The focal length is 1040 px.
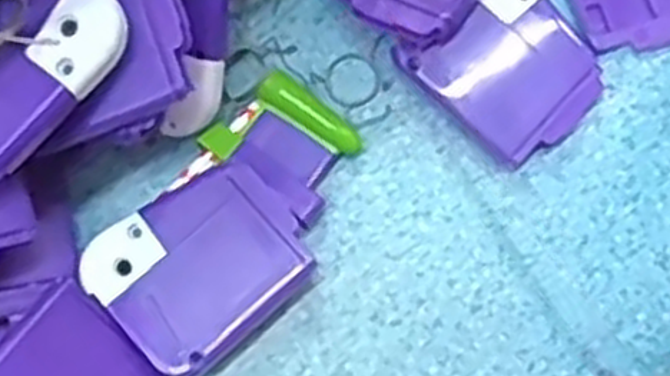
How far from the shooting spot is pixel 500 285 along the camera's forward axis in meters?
0.335

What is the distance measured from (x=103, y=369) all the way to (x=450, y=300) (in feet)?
0.359

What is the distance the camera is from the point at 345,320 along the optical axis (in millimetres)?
334

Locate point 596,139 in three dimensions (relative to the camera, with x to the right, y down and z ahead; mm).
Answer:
(86, -16, 342)

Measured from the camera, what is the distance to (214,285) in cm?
31.8

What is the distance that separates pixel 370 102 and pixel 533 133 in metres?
0.055

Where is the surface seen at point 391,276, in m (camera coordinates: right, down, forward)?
(0.018, 0.028, 0.336)

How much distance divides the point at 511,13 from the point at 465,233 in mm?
73

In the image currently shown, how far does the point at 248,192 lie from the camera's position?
0.324 m

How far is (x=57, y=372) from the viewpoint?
30.4 centimetres

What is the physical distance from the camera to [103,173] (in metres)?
0.343

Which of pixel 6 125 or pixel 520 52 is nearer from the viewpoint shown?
pixel 6 125

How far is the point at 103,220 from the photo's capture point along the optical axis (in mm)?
341

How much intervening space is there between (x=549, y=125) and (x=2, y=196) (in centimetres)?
17.0

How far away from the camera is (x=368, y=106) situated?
13.62 inches

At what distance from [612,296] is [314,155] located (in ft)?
0.346

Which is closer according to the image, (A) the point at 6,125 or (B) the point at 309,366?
(A) the point at 6,125

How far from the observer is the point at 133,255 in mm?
320

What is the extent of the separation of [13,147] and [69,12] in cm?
4.0

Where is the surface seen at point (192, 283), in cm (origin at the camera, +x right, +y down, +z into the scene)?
(-4.3, 2.9, 31.7)
